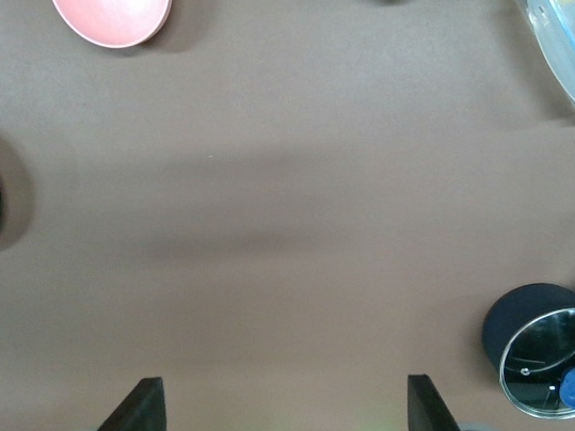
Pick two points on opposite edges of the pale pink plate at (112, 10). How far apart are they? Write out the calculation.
True size ≈ 12.6 cm
Edge pixels: (58, 10), (169, 10)
Size in the image = 169 − 58 = 111 px
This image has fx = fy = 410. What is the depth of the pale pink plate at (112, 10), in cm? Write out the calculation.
Distance from the camera = focal length × true size ÷ size in the image = 410 × 12.6 ÷ 111 = 46.5 cm
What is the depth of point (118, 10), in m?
0.500
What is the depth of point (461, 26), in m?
0.503
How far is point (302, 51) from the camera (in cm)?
51.7
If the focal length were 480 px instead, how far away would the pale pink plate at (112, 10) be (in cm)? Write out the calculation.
Distance from the camera = focal length × true size ÷ size in the image = 480 × 12.6 ÷ 111 = 54.5 cm
